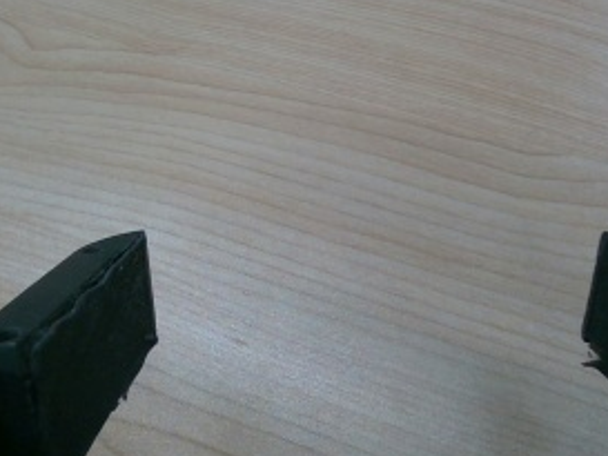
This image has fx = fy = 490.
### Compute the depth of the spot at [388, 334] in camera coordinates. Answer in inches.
5.1 in

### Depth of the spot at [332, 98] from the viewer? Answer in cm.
18.0 cm

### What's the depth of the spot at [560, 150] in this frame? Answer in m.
0.157 m

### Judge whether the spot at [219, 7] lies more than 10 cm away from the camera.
yes

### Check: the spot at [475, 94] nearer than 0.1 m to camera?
no

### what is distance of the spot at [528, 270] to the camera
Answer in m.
0.136 m

